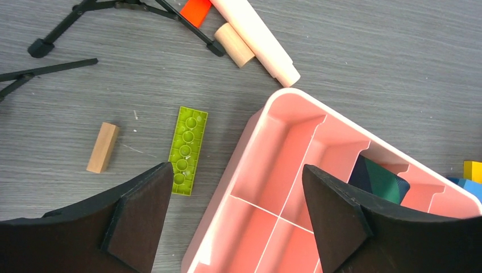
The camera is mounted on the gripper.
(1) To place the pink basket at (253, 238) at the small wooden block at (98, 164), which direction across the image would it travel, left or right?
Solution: left
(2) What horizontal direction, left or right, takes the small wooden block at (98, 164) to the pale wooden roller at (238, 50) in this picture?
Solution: right
